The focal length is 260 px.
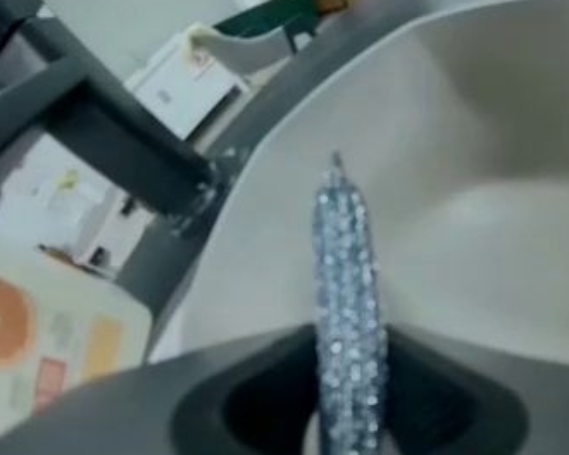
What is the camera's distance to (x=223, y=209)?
169 millimetres

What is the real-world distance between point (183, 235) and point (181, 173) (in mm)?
43

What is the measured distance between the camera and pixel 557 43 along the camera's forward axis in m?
0.065

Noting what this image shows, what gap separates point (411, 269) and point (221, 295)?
0.115 m

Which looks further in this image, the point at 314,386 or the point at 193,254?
the point at 193,254

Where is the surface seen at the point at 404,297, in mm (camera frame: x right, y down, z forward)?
(72, 45, 148)

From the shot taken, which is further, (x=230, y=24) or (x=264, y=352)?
(x=230, y=24)

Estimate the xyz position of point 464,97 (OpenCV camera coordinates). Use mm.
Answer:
(109, -81, 123)

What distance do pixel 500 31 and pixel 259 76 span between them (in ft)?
3.892

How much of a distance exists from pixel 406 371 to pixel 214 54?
1203 millimetres

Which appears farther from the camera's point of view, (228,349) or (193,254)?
(193,254)

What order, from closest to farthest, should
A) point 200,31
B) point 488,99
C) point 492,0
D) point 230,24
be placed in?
point 492,0, point 488,99, point 200,31, point 230,24

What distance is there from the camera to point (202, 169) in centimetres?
17.5

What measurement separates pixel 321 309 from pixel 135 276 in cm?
16.6

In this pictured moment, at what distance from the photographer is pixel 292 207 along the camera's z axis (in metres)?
0.159

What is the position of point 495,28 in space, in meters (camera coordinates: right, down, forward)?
(0.108, -0.106, 0.084)

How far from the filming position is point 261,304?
0.150m

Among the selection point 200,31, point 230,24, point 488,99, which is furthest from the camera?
point 230,24

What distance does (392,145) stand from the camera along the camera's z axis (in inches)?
5.86

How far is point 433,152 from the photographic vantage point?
14.4 cm

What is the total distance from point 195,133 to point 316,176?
262.9 centimetres

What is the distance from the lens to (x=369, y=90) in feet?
0.452

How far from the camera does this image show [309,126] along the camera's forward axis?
0.151m
